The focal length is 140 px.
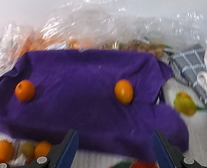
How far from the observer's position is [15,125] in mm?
185

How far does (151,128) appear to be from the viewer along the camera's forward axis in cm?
20.0

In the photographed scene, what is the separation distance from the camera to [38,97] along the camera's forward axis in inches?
10.44

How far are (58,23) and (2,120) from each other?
0.286 metres

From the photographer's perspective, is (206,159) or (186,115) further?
(186,115)

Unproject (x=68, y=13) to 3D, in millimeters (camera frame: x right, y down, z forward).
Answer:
(-103, -202, 363)

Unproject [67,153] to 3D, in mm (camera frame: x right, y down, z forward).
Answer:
(-24, 44, 82)

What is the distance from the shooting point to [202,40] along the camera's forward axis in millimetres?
292

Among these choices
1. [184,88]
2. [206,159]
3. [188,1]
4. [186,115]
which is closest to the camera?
[206,159]

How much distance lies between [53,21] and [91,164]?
1.193ft

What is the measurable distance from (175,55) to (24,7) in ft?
1.540

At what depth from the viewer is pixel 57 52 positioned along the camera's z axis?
33.1 cm

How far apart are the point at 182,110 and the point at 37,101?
0.276 metres

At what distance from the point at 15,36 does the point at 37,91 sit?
205mm

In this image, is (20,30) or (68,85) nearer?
(68,85)

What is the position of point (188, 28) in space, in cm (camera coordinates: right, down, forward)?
(18.9, -13.1, 26.5)

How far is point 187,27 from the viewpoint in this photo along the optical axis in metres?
0.264

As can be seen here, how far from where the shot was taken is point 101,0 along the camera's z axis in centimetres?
31.8

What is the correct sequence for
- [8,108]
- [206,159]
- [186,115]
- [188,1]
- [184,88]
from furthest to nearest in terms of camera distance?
[188,1] > [184,88] > [8,108] > [186,115] > [206,159]

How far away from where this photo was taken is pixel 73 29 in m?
0.361

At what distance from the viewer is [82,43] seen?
0.337 meters

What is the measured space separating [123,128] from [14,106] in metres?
0.221

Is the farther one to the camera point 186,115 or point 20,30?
point 20,30
